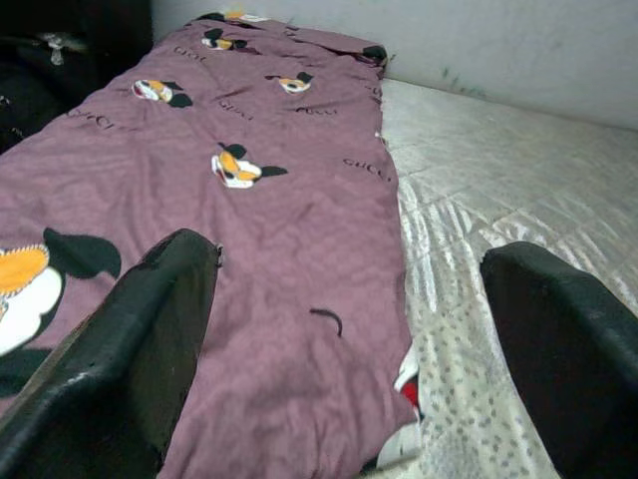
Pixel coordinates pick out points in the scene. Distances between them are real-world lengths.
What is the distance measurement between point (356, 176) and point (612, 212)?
1.926 ft

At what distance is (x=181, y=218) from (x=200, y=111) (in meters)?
0.366

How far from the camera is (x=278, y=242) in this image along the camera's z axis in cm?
56.0

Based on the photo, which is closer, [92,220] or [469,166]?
[92,220]

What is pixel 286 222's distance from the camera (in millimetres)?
601

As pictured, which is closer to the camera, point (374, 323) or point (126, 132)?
point (374, 323)

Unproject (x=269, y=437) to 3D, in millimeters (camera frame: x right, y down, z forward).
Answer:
(-37, 161, 327)

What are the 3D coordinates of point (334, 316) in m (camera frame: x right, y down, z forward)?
(0.020, 0.093, 0.469)

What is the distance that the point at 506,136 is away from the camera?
1.139 m

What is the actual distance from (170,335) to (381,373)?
37.3cm

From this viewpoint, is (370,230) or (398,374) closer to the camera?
(398,374)

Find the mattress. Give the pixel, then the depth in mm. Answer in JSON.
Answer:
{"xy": [469, 330], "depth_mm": 525}

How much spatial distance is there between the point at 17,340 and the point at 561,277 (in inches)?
18.12

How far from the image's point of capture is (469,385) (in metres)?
0.460

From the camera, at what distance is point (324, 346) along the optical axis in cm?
39.0

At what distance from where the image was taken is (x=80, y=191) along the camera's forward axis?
1.895 ft

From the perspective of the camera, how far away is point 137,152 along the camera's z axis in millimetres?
681

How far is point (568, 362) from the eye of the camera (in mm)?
70
